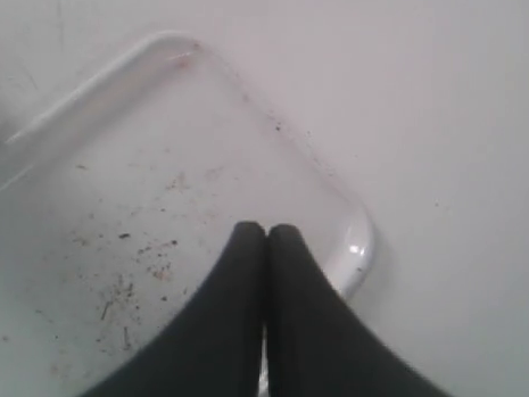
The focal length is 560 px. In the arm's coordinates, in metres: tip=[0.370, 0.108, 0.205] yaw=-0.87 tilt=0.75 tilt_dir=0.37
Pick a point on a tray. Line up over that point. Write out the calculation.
Tray: at (62, 240)
Going straight down, the gripper lands at: (146, 297)
Gap right in the picture: about -0.046 m
Gap up in the picture: about 0.027 m
Picture right, in the arm's axes = (cos(yaw), sin(yaw)) = (cos(-0.87), sin(-0.87)) = (0.645, -0.764)
Picture up, in the arm's axes = (-sin(yaw), cos(yaw)) = (0.764, 0.645)
Move = gap right * picture right + gap up * picture up = -0.046 * (0.645, -0.764) + 0.027 * (0.764, 0.645) = (-0.009, 0.053) m
Goal = tip + move = (0.370, 0.108) + (-0.009, 0.053) = (0.361, 0.161) m
Length of the move = sqrt((-0.009)^2 + 0.053^2) = 0.054 m
Lined up to begin with (within 0.02 m)? 0.054 >= 0.02, so no
